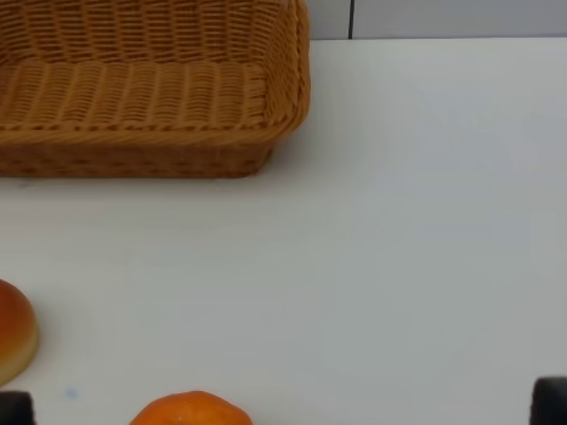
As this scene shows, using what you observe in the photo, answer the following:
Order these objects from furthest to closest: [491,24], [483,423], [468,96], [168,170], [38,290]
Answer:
[491,24]
[468,96]
[168,170]
[38,290]
[483,423]

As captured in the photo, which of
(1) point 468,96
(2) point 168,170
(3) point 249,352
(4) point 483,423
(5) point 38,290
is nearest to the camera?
(4) point 483,423

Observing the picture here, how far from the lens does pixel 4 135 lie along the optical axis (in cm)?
47.6

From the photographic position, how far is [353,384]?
42.1 centimetres

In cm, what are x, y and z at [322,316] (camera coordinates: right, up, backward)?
(2.4, -6.5, -45.5)

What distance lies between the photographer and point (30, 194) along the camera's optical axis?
0.534 metres

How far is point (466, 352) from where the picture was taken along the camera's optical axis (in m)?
0.435

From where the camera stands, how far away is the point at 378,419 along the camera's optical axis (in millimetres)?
405

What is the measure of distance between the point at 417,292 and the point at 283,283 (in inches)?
3.35

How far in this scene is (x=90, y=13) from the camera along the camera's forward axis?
0.610 meters

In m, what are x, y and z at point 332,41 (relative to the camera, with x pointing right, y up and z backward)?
(0.043, 0.153, -0.668)

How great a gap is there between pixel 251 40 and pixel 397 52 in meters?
0.130

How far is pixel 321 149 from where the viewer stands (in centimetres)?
56.6

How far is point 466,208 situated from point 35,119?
338 mm

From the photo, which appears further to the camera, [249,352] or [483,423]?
[249,352]

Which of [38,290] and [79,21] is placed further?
[79,21]

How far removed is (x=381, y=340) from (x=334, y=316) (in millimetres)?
33

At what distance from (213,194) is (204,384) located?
0.158 m

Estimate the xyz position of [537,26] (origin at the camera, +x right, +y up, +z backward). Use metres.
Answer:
(0.221, 0.162, -0.658)

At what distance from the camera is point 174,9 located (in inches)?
24.01

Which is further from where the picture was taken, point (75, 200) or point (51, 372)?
point (75, 200)

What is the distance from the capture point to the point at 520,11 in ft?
2.129

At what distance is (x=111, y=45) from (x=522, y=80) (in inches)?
13.63
